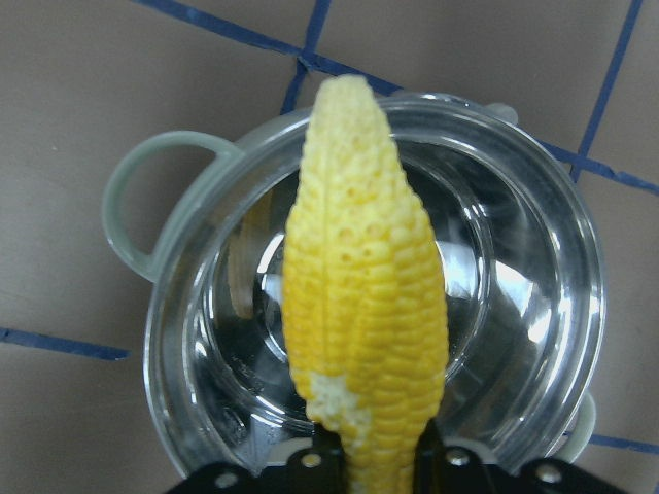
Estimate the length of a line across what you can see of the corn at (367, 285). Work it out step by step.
Actual size ≈ 4.4 cm
Opposite edges: (283, 290), (443, 281)
Size in the image = sqrt((443 - 283)^2 + (290 - 281)^2) = 160 px
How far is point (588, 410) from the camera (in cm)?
29.5
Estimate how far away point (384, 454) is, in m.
0.123
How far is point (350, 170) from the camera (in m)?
0.121
